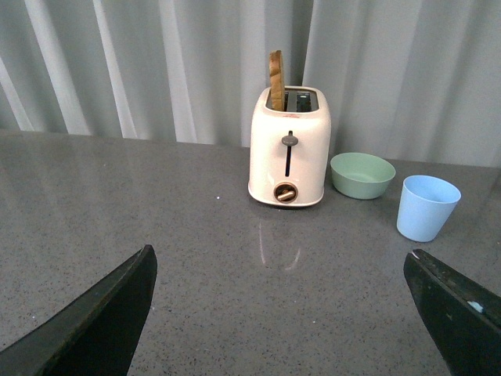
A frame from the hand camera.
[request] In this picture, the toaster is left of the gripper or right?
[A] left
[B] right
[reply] B
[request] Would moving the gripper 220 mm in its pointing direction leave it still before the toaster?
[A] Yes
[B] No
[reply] A
